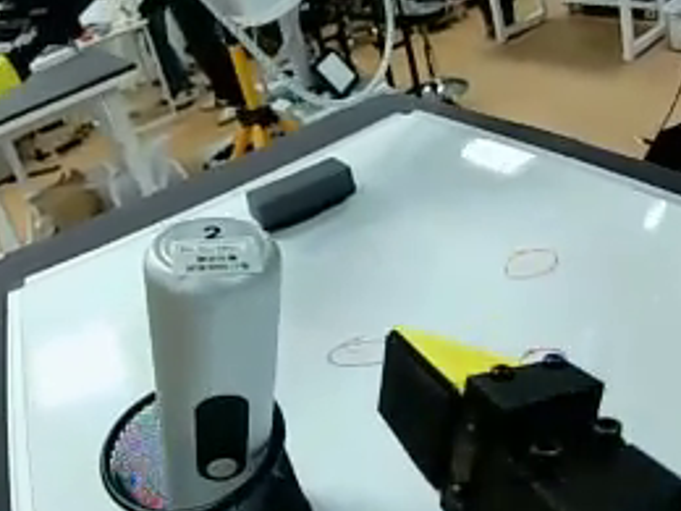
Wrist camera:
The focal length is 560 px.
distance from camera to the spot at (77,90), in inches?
58.0 in.
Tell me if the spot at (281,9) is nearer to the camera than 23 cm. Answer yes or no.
No.
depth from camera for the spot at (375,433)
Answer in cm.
34.0 cm.
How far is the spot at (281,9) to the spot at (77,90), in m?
1.244 m.
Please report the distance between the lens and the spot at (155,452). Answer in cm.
25.0 cm.
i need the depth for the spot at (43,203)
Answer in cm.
218.0 cm.
